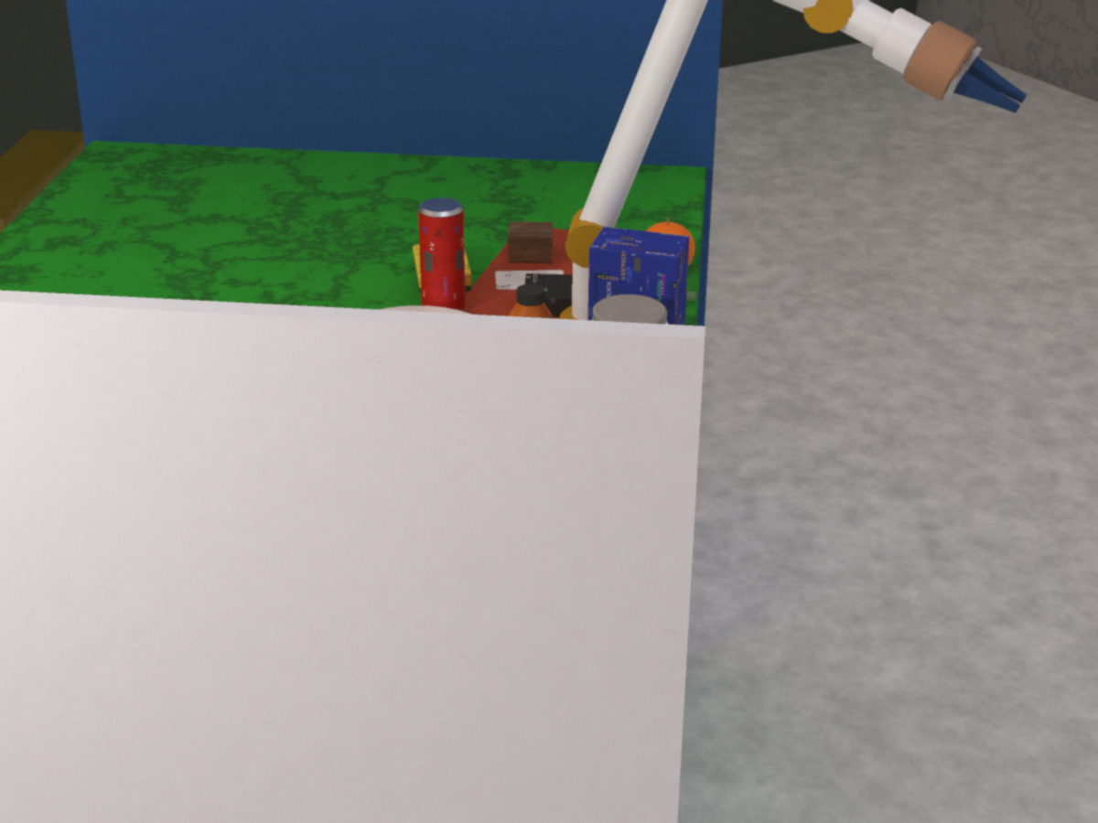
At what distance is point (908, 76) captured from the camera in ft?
5.891

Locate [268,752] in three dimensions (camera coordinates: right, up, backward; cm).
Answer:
(-24.4, -29.7, -148.3)

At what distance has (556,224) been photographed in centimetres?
229.5

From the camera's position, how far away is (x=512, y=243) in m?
2.166

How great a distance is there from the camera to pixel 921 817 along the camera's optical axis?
8.481 feet

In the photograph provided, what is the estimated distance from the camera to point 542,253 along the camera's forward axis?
217.1 centimetres

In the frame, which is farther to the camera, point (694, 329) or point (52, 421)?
point (52, 421)

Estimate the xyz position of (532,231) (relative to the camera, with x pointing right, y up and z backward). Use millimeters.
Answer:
(-20, 229, -2170)

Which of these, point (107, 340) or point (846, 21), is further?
point (846, 21)

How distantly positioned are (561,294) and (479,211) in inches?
13.58

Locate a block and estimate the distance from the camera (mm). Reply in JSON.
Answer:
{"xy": [530, 242], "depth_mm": 2164}

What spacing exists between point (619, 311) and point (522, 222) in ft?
1.560

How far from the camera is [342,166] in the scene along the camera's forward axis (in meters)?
2.481

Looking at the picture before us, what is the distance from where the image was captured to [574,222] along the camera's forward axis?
191.1cm

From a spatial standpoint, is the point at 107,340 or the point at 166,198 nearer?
the point at 107,340

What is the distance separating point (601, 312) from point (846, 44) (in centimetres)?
462.2

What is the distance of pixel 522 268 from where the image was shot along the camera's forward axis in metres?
2.164

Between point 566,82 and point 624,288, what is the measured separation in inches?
28.12
